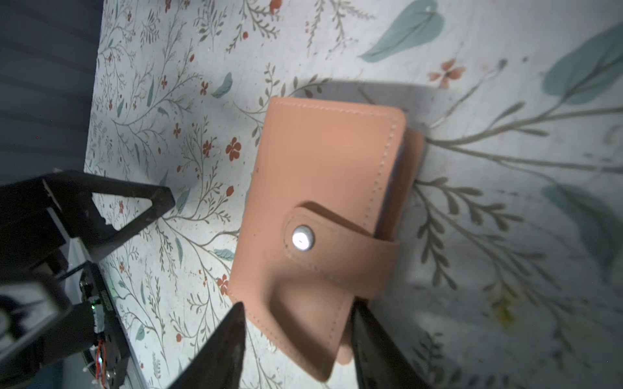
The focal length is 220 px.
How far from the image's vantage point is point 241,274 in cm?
11.6

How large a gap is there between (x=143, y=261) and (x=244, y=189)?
0.195 m

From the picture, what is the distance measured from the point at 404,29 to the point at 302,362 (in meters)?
0.141

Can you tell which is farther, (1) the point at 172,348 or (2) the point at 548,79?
(1) the point at 172,348

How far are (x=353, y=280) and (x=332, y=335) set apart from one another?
0.024 meters

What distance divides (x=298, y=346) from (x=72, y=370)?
0.686 metres

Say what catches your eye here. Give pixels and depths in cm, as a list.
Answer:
- card holder (316, 174): 9.0 cm

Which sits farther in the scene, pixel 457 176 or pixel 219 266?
pixel 219 266

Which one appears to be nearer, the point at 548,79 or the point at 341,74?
the point at 548,79

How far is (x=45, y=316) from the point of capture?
2.78 inches

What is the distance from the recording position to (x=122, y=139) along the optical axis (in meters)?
0.315

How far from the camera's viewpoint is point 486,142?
0.078 metres

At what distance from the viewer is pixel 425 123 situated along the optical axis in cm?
9.0

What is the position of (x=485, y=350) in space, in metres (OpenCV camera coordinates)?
(0.065, 0.053, 0.077)

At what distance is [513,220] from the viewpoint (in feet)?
0.241

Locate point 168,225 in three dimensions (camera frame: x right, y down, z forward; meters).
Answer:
(-0.134, 0.034, 0.223)

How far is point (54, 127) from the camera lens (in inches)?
17.08

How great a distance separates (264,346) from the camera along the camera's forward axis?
0.140 m
